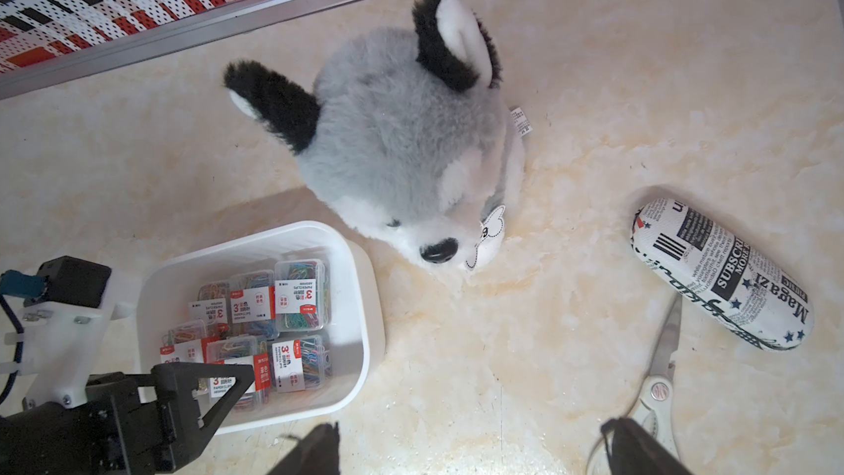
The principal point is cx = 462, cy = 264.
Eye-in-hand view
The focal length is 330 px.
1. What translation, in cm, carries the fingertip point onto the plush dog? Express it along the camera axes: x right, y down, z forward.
(-3.1, -10.0, 4.7)
